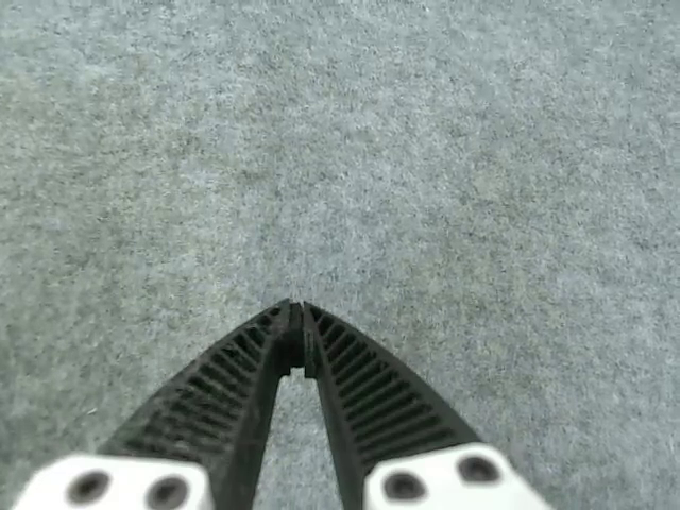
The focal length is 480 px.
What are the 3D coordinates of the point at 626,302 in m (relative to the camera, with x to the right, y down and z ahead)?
(0.136, 0.025, 0.225)

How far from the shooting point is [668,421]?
21.0cm

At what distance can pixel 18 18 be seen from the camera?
0.22 meters

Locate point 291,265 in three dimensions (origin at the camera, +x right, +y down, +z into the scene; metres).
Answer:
(-0.018, 0.007, 0.205)

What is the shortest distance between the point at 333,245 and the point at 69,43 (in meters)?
0.15

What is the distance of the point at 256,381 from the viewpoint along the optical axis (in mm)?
101

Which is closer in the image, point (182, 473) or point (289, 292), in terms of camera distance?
point (182, 473)

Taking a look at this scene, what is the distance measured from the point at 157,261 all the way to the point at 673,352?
0.761ft

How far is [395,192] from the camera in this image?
22.4 cm

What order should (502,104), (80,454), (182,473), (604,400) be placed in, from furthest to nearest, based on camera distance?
(502,104) → (604,400) → (80,454) → (182,473)

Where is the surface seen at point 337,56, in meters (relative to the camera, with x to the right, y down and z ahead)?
(0.002, -0.095, 0.239)

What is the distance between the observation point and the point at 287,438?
18.4 centimetres

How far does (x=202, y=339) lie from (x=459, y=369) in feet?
0.35

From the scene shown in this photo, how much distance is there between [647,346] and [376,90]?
0.568 feet

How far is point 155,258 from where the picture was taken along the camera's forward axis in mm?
198

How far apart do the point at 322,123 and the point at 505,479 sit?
0.18 meters

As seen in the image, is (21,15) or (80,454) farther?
(21,15)

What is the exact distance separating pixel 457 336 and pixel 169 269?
0.408 feet

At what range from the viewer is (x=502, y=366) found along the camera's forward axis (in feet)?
0.68

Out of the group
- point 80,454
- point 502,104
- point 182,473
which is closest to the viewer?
point 182,473

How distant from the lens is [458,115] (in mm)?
242

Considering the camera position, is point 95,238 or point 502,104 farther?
point 502,104

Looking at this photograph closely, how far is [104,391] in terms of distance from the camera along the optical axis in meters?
0.18
